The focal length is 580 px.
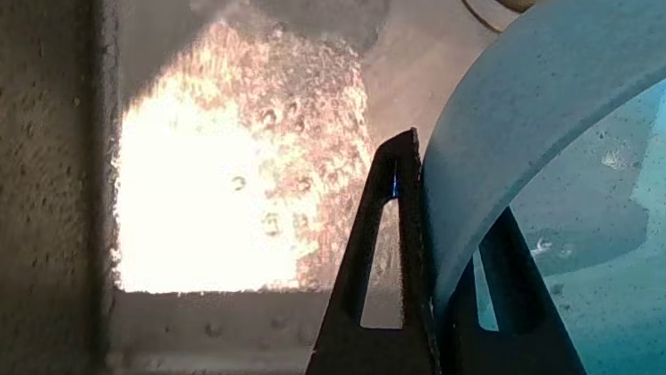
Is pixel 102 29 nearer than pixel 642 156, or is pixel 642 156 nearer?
pixel 642 156

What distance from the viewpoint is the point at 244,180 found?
31.6 centimetres

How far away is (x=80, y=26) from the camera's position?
266 mm

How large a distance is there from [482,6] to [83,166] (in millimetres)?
221

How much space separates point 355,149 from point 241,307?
111mm

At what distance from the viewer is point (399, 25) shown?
1.003 ft

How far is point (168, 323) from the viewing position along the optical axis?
33.0cm

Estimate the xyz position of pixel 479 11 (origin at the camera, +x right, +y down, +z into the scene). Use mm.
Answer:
(80, -96, 311)

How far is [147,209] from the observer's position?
1.021 ft

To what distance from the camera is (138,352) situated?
331mm

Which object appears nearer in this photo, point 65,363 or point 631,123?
point 631,123

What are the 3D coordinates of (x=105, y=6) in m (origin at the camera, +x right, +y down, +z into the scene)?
(-0.107, -0.085, 0.277)

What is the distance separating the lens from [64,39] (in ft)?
0.825

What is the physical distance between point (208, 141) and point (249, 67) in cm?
4.4

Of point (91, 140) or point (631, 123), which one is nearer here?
point (631, 123)

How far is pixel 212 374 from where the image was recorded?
336mm

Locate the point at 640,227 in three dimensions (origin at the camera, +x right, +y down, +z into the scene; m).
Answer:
(0.089, 0.012, 0.163)

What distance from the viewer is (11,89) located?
0.697ft

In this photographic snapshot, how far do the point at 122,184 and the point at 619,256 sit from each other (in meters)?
0.238

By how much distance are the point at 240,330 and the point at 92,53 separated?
0.169 m
